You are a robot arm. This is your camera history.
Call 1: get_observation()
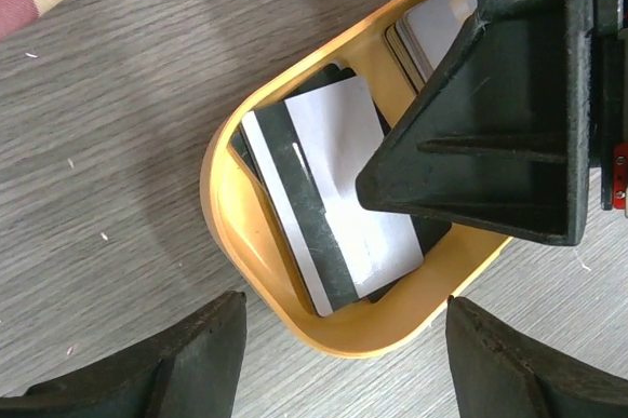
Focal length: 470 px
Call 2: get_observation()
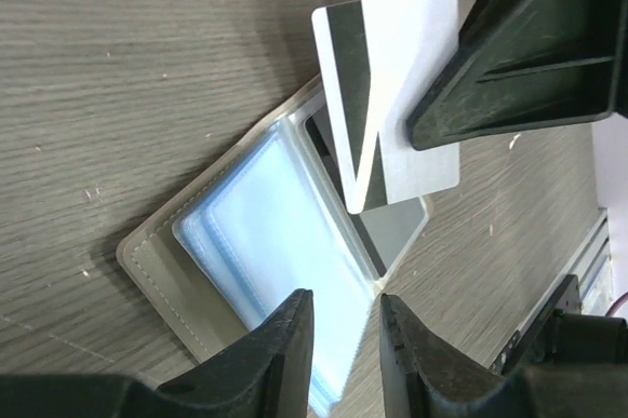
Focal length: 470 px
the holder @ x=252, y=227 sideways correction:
31 millimeters left
